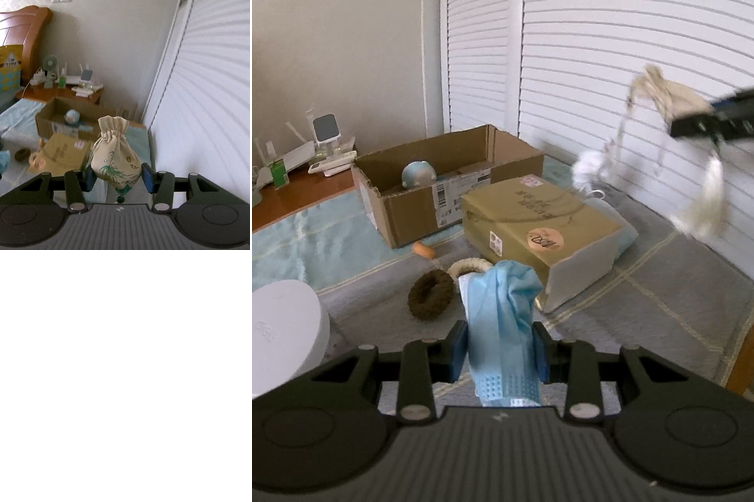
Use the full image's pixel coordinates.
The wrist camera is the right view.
[request] Has point (287, 353) got more than 27 cm of space between it and the camera?
[reply] no
[request] Let me know whether the gold tissue pack at (542, 228) is farther from the camera than 57 cm.
[reply] no
[request] which is deeper point (471, 234) or the crumpled light-blue face mask at (503, 304)
Use a full sentence.
[reply] Looking at point (471, 234) and the crumpled light-blue face mask at (503, 304), the one further back is point (471, 234).
[request] For point (457, 316) and the white-lidded jar at (271, 340), whose distance to the camera is larger? Use a full sentence.
[reply] Depth comparison of point (457, 316) and the white-lidded jar at (271, 340): the farther is point (457, 316).
[request] Give an estimate of the distance between the gold tissue pack at (542, 228) and the white-lidded jar at (271, 340). Use cm. Use a full sentence.
[reply] From the gold tissue pack at (542, 228) to the white-lidded jar at (271, 340) it is 22.4 cm.
[request] Give me the depth of the open cardboard box at (433, 193). Use cm. Use a full sentence.
[reply] Along the camera's viewing axis, the open cardboard box at (433, 193) is 29.7 cm out.
